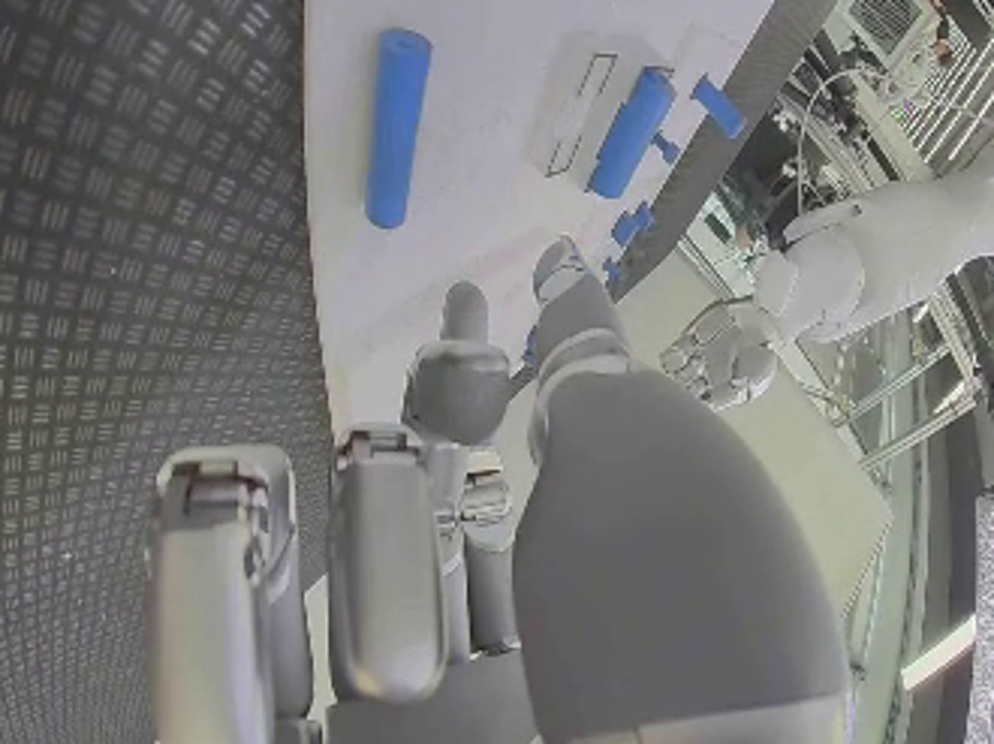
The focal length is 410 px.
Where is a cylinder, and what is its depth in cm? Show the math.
Location: (396, 128)
Edges: (381, 227), (406, 30)
Span in the image = √((406 − 381)² + (227 − 30)²) = 199 px
Real span ≈ 5.1 cm
Distance = focal length × real span / span in the image = 410 × 5.1 / 199 = 10.5 cm
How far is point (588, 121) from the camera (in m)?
0.192
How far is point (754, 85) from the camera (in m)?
0.379
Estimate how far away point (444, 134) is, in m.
0.138
